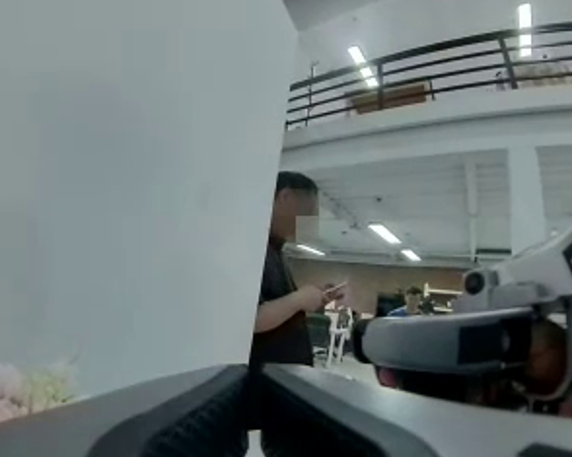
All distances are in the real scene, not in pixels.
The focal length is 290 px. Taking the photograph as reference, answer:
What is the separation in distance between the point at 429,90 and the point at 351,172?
125.6cm

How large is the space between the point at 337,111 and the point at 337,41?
113.33 inches

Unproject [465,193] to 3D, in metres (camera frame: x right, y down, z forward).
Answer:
(2.214, -0.412, 3.342)

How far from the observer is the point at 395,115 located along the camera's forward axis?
258.8 centimetres

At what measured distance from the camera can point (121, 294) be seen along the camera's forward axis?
464 mm

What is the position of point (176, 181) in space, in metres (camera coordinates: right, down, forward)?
(-0.222, -0.095, 0.561)

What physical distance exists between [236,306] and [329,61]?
6.00 metres

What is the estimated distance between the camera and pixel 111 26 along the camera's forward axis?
416mm

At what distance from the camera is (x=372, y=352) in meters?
0.15

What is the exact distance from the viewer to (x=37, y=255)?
1.133 ft

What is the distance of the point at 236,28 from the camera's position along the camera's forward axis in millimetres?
702

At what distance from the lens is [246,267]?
2.470 feet

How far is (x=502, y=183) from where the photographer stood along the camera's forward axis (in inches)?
121.96

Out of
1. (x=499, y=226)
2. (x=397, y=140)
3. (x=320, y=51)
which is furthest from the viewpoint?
(x=320, y=51)

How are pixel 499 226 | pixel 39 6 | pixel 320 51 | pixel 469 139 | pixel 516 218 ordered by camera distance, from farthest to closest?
1. pixel 320 51
2. pixel 499 226
3. pixel 469 139
4. pixel 516 218
5. pixel 39 6

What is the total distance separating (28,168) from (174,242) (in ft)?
0.99

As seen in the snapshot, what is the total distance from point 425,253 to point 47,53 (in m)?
6.75

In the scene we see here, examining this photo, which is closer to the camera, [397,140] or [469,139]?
[469,139]

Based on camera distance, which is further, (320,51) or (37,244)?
(320,51)

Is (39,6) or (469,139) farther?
(469,139)

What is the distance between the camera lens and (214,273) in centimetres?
65.7

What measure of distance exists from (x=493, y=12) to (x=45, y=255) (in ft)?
21.14

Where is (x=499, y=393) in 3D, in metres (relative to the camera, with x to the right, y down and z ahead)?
(0.147, 0.112, 0.164)
